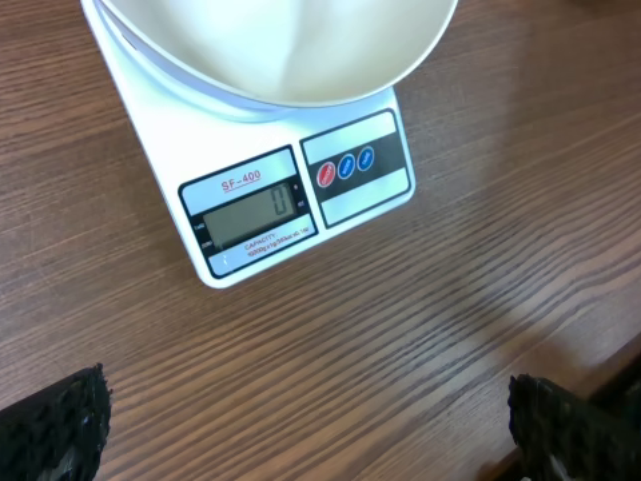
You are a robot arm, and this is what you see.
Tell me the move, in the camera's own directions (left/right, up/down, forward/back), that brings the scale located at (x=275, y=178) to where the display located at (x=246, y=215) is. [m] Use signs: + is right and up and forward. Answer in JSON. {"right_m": -0.016, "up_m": -0.021, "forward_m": -0.004}
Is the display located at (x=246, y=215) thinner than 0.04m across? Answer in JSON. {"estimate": true}
